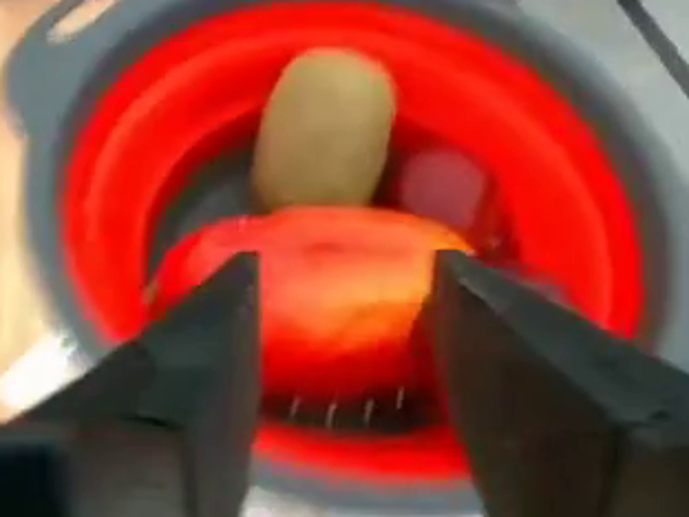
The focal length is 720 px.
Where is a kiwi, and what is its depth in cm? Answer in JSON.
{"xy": [327, 115], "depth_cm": 25.5}
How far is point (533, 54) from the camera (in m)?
0.267
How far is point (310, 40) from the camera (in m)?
0.284
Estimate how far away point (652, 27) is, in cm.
200.2
